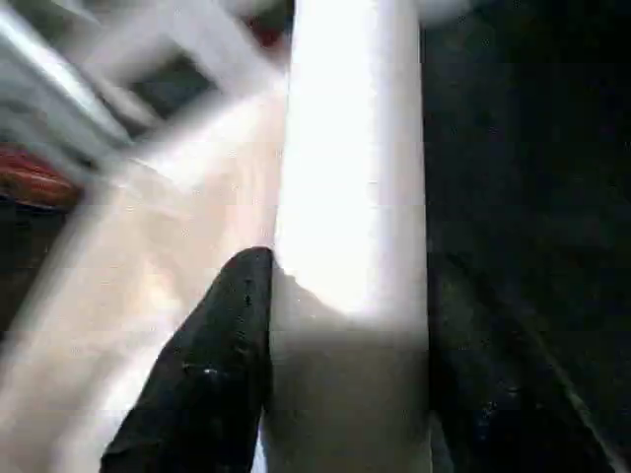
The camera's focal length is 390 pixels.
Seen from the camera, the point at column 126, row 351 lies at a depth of 34.1 cm.
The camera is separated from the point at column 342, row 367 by 7.5 cm.
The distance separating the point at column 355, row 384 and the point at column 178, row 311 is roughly 30.4 cm.
